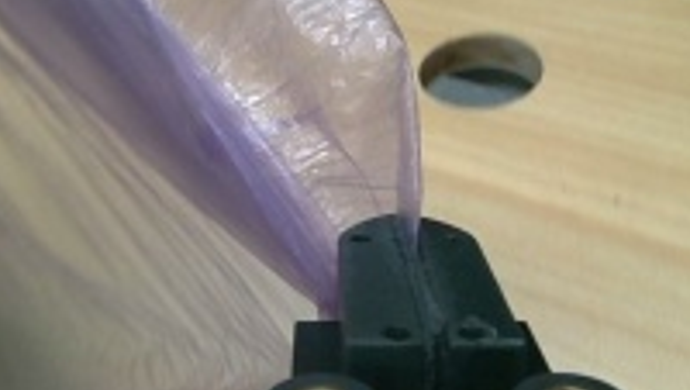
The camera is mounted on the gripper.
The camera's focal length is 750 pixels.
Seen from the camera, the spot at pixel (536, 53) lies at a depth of 310 mm.
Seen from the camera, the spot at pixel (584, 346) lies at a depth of 213 mm.
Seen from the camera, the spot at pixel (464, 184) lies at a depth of 265 mm.
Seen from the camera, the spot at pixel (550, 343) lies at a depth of 216 mm.
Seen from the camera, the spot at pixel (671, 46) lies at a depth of 301 mm.
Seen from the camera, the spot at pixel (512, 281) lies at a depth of 233 mm.
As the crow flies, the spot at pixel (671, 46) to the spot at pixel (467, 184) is 109 mm.
